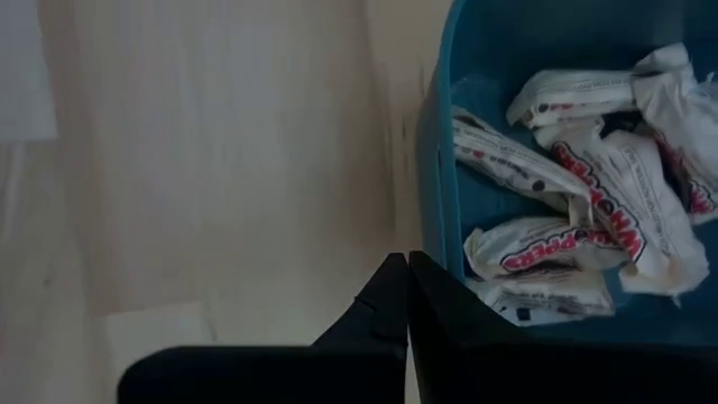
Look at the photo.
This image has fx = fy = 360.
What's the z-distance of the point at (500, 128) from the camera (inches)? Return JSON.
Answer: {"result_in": 6.4}
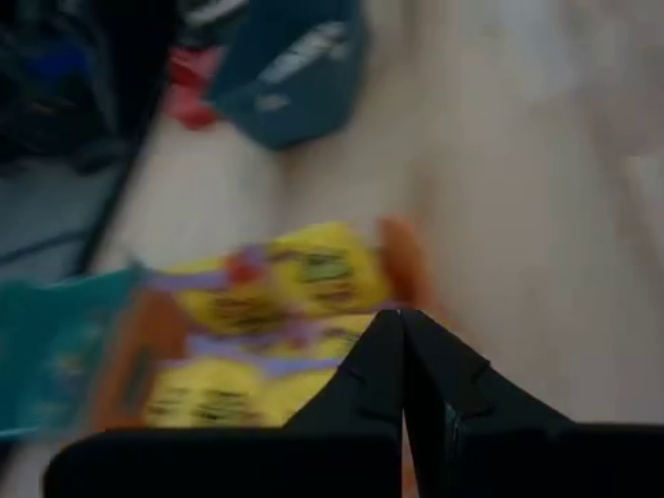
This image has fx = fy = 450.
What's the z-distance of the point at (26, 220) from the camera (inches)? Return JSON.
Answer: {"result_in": 121.6}
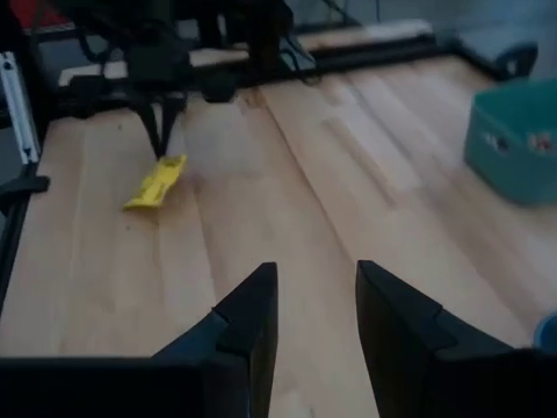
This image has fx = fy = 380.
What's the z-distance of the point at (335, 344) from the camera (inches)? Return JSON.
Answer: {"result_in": 12.5}
